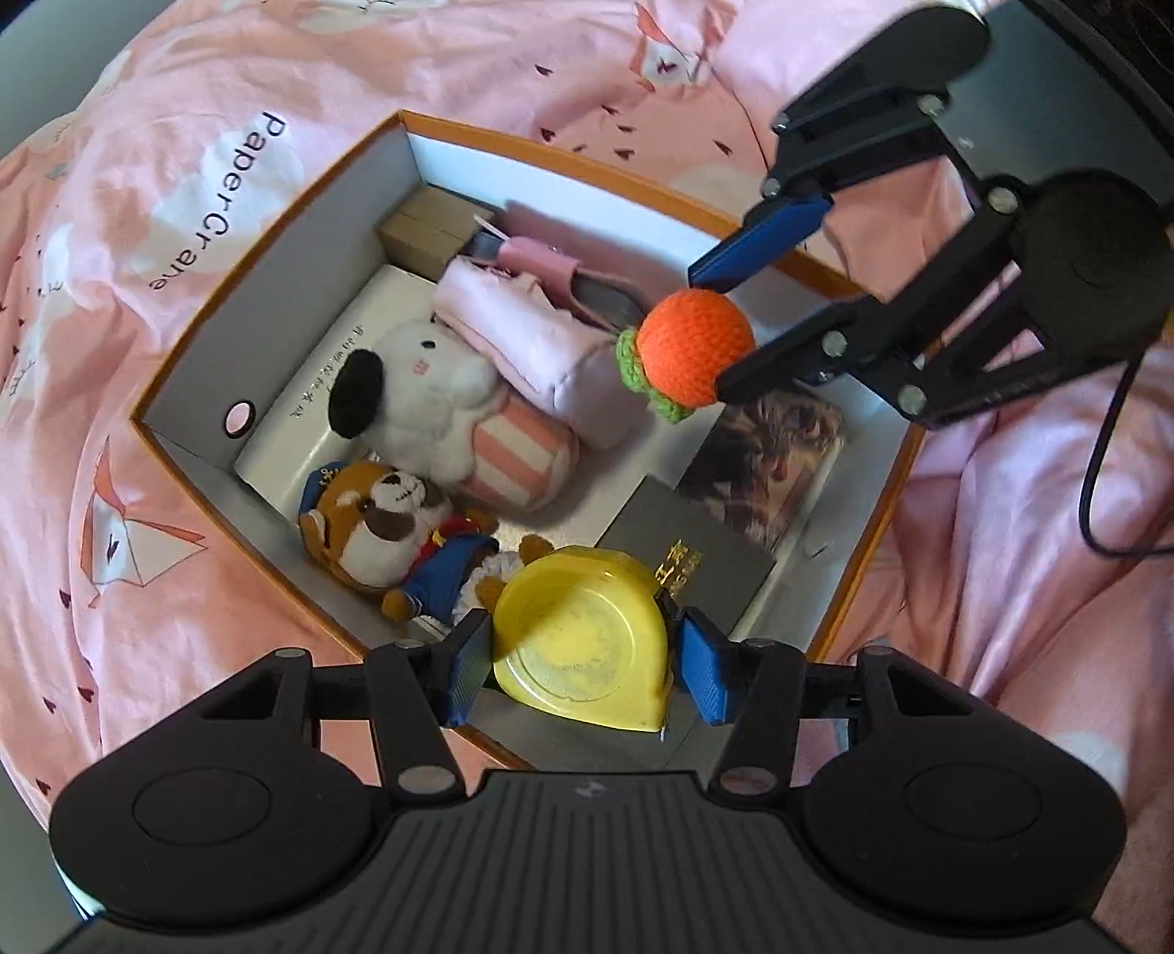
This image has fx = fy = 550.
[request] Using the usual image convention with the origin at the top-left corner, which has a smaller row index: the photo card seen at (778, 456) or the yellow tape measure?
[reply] The photo card
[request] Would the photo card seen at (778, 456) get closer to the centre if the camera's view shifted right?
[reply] Yes
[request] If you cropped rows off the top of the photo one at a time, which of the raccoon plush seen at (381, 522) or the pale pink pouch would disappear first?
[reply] The pale pink pouch
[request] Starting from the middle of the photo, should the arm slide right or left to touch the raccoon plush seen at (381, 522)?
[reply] Left
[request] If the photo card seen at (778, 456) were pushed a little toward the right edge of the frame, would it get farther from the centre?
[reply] Yes
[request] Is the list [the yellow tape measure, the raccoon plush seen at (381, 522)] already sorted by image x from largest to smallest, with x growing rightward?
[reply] Yes
